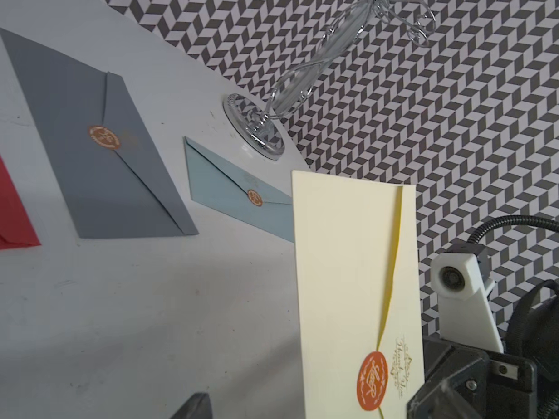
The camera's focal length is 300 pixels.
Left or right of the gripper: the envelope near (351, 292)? Right for the envelope near (351, 292).
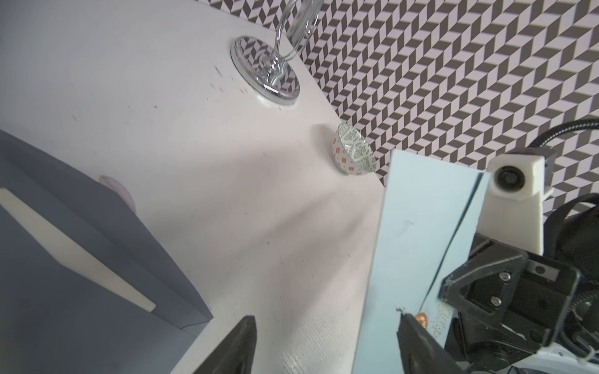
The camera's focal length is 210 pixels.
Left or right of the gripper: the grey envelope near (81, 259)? Left for the grey envelope near (81, 259).
